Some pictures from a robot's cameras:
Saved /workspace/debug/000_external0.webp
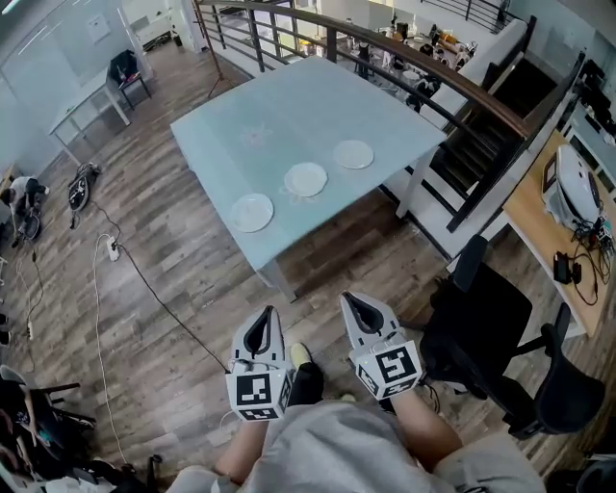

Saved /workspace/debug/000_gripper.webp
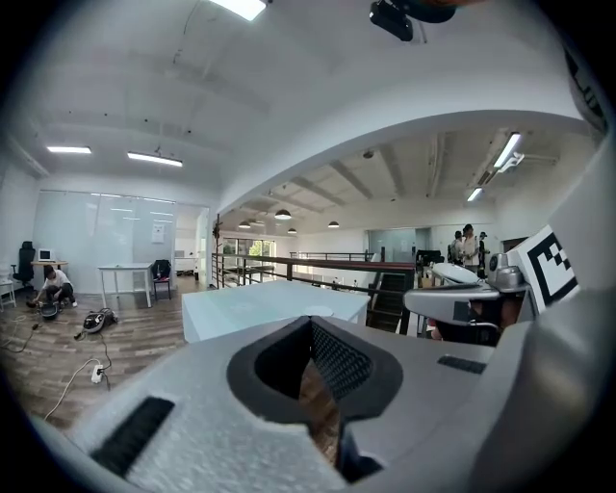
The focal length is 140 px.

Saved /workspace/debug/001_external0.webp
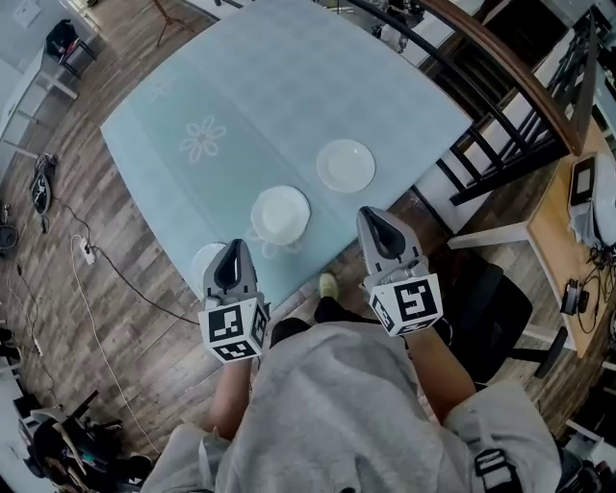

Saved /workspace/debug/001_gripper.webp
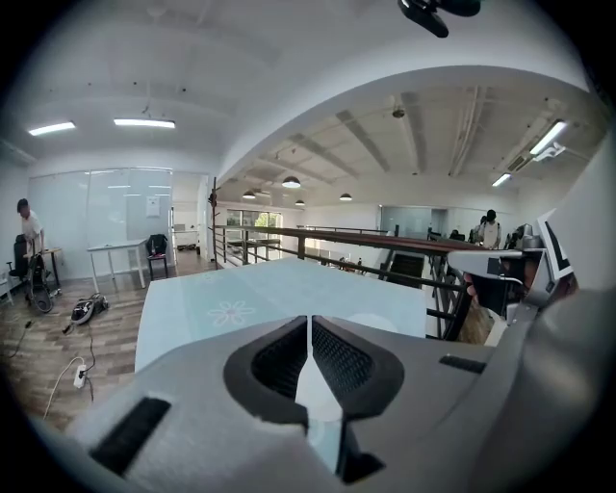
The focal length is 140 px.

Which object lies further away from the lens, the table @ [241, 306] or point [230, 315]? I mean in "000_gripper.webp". The table @ [241, 306]
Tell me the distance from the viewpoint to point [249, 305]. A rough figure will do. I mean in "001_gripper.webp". Roughly 48 centimeters
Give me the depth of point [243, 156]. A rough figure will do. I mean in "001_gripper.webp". Roughly 206 centimeters
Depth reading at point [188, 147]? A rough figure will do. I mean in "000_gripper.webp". Roughly 258 centimeters
